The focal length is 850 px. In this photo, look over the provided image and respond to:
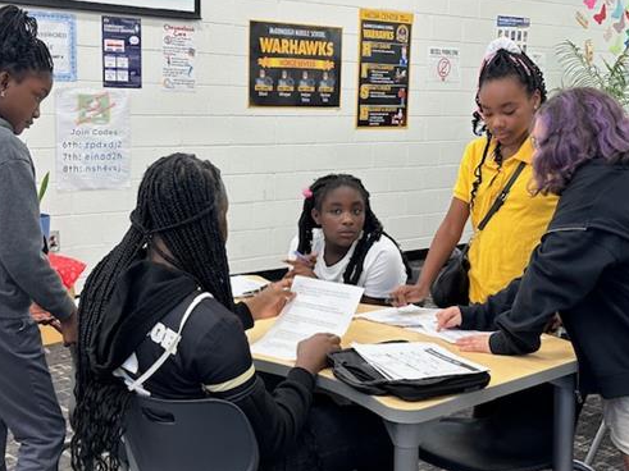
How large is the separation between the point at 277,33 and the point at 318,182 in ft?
8.46

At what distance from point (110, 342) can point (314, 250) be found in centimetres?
141

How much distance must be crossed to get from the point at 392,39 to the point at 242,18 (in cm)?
128

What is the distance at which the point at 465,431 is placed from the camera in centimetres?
221

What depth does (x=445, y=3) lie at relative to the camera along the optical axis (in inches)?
246

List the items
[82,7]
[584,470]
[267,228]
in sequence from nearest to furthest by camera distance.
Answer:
[584,470] → [82,7] → [267,228]

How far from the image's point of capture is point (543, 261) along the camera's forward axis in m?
1.88

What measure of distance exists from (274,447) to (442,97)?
16.6 ft

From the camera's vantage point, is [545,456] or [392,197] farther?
[392,197]

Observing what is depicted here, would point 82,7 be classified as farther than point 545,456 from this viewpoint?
Yes

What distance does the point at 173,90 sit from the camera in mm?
4915

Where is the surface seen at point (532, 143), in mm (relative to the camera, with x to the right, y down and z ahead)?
(553, -232, 2187)

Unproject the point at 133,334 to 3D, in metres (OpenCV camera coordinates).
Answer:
(-0.34, 0.18, 1.58)

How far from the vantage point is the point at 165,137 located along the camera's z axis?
16.2 feet

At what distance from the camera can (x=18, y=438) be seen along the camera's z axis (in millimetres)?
2048

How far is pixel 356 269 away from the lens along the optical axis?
9.06ft

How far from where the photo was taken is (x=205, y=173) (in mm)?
1675

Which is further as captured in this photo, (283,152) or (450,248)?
(283,152)

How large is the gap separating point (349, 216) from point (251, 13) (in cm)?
277

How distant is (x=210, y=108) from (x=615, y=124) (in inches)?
136

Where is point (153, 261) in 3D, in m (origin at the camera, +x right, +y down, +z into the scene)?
(-0.32, 0.05, 1.67)

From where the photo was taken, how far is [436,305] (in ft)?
8.59

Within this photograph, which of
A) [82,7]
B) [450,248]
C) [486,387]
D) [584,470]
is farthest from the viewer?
[82,7]
